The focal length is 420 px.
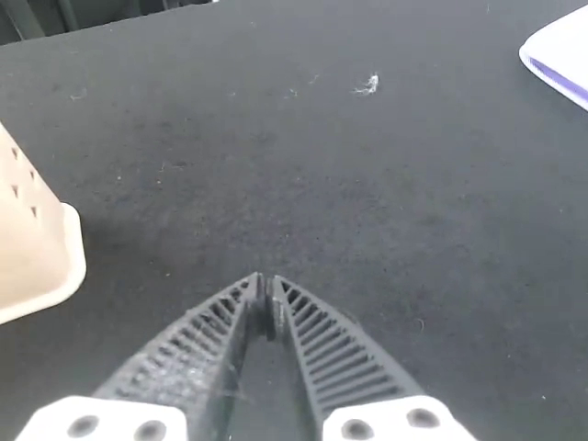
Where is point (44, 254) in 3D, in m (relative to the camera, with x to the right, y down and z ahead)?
(-0.118, 0.019, 0.202)

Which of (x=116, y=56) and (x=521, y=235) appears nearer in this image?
(x=521, y=235)

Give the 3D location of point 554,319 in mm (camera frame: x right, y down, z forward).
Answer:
(122, 47, 192)

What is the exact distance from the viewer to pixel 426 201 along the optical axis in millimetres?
230

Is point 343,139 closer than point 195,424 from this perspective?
No

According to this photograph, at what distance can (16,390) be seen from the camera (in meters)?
0.20

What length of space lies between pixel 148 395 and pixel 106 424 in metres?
0.01

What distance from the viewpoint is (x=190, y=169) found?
0.26 metres

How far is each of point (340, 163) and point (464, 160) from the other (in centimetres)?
7.1

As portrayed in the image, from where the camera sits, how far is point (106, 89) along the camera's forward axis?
306 mm

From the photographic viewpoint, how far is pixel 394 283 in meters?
0.21

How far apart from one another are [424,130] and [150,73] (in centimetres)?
20.1

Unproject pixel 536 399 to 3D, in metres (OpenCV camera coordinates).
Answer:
(0.104, 0.078, 0.176)

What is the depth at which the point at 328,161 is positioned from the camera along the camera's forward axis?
0.25 metres

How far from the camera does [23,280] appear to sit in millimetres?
206

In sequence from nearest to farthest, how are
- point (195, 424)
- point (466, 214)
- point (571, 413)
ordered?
point (195, 424), point (571, 413), point (466, 214)

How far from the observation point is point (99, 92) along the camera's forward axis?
0.30m

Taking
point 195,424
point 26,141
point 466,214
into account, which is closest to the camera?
point 195,424

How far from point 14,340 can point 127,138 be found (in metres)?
0.14

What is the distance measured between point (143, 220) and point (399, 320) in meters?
0.15

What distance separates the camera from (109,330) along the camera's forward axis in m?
0.21

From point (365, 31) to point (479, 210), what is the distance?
164 millimetres

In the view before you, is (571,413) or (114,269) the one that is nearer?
(571,413)
